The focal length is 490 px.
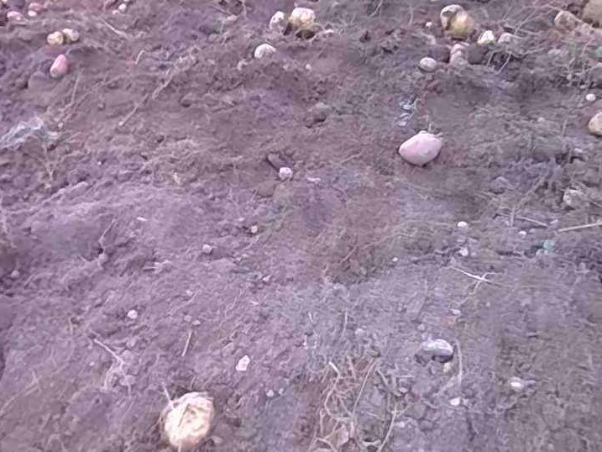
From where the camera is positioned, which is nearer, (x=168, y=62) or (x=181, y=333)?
(x=181, y=333)

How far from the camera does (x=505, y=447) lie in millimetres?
423

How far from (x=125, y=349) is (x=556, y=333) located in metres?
0.466

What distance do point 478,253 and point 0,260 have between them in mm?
664

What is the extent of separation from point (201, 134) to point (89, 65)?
442mm

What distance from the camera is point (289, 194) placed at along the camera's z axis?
2.641 feet

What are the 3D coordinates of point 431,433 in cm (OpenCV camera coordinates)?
(11.7, 18.6, 42.7)

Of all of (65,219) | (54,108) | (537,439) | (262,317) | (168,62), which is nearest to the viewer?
(537,439)

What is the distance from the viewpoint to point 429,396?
0.447m

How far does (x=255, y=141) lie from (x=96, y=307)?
0.454 meters

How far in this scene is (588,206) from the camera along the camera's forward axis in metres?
0.735

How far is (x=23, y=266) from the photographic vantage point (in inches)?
27.02

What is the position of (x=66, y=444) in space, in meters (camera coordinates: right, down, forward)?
(-0.229, 0.214, 0.492)

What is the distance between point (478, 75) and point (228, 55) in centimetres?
59.3

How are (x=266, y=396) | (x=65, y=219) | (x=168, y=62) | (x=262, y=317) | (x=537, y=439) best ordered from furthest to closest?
(x=168, y=62) > (x=65, y=219) > (x=262, y=317) > (x=266, y=396) > (x=537, y=439)

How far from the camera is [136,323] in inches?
22.06

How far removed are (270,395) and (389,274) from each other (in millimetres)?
278

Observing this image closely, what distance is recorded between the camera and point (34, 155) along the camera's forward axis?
98.5 centimetres

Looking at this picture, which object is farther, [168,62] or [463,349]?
[168,62]

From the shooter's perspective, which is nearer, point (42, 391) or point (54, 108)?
point (42, 391)

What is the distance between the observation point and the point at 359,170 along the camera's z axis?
0.871 m

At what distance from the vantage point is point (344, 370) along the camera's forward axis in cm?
48.9

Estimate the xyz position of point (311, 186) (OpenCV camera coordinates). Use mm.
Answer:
(19, -68, 829)
